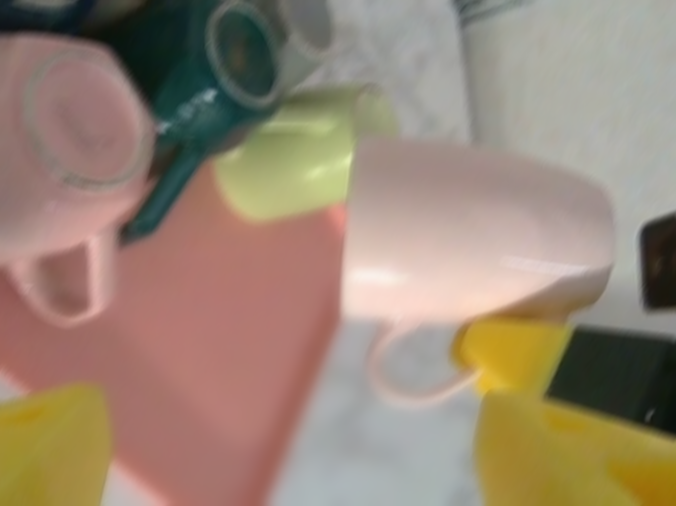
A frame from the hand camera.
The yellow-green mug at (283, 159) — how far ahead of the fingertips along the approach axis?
27.0 cm
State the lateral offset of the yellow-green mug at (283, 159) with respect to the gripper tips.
left by 0.9 cm
